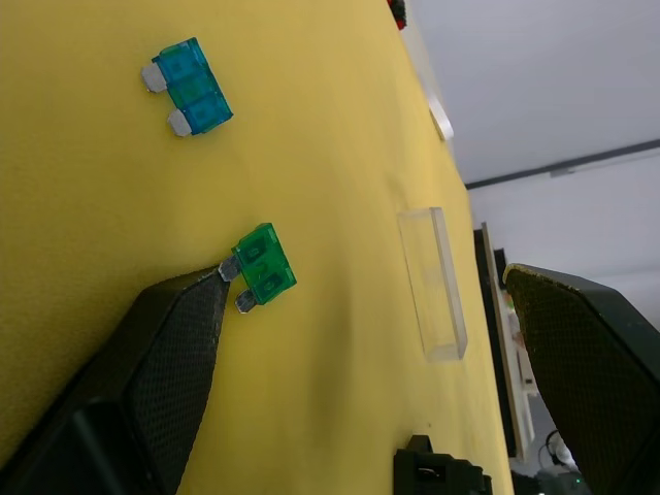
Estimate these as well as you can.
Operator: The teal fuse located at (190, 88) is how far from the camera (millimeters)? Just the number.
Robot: 90
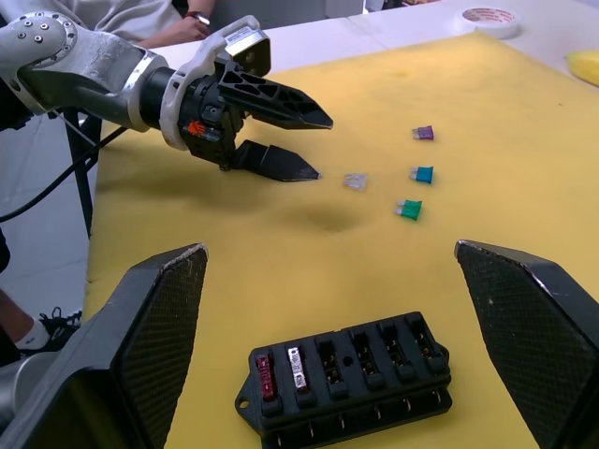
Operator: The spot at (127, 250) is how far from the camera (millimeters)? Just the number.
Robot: 265
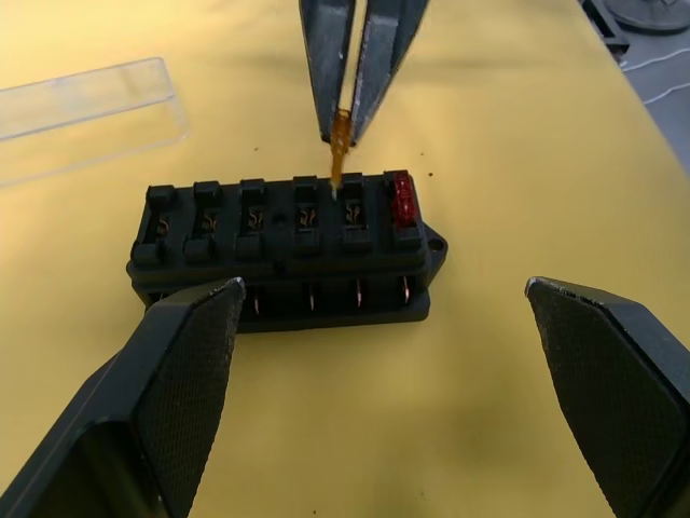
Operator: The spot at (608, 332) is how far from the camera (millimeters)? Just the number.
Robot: 71
